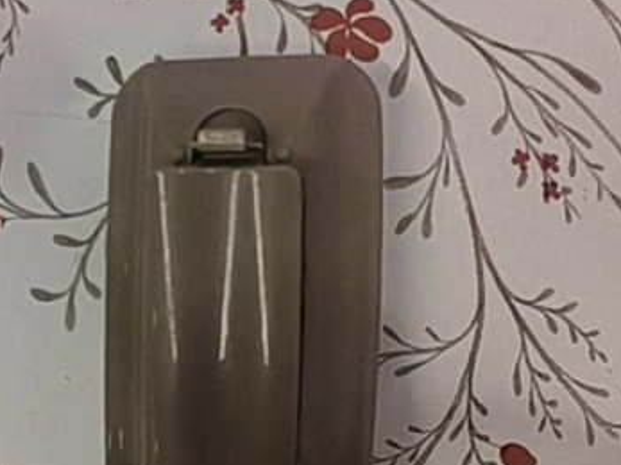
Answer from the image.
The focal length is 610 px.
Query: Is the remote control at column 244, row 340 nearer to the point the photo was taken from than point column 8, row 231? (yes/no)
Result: yes
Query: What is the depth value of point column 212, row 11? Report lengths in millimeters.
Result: 122
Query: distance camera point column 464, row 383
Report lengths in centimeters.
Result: 11.4
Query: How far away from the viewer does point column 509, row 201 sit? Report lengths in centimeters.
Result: 11.6
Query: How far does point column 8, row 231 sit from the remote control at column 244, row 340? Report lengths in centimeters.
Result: 6.5
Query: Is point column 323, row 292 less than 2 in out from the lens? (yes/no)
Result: no
